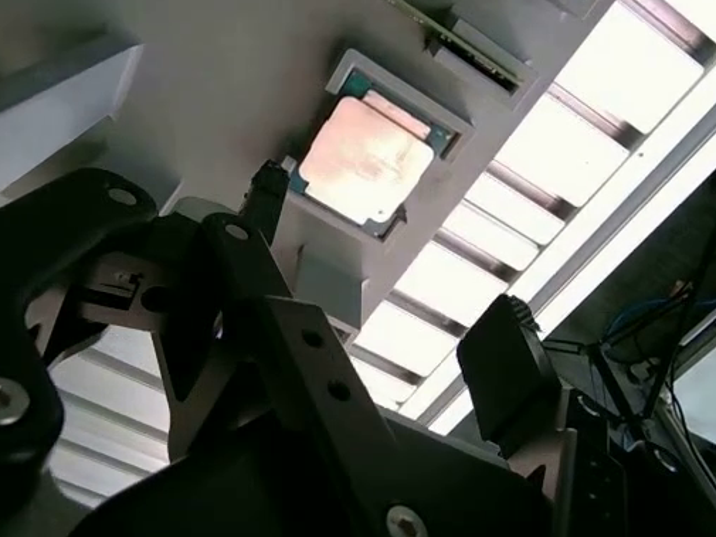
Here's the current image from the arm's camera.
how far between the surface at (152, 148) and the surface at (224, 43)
0.054 m
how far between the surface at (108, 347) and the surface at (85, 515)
0.263 m
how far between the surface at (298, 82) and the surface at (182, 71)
0.046 m
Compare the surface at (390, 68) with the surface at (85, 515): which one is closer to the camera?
The surface at (85, 515)
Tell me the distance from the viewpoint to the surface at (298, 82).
0.222 m
